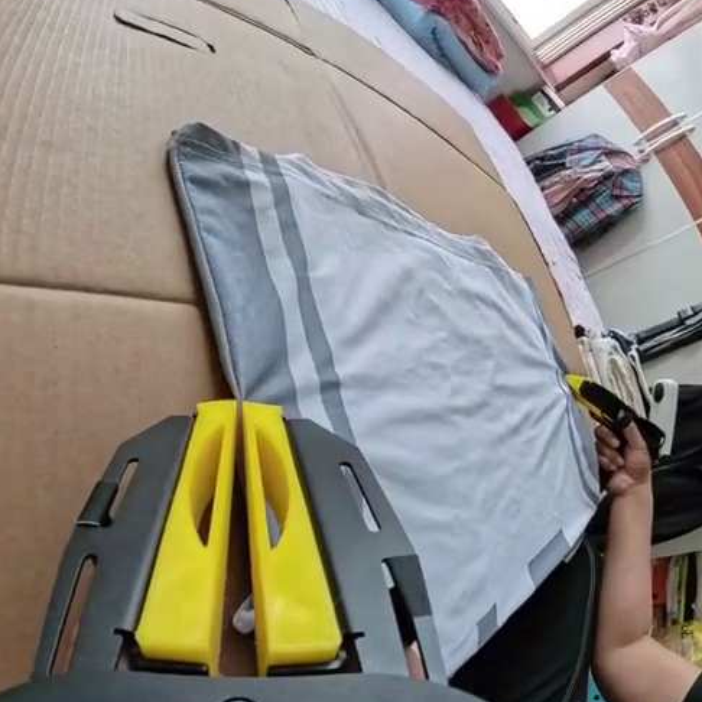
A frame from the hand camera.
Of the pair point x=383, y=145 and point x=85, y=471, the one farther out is point x=383, y=145.
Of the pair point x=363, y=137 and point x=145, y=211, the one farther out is point x=363, y=137.
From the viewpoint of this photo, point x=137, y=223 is 20 centimetres away.
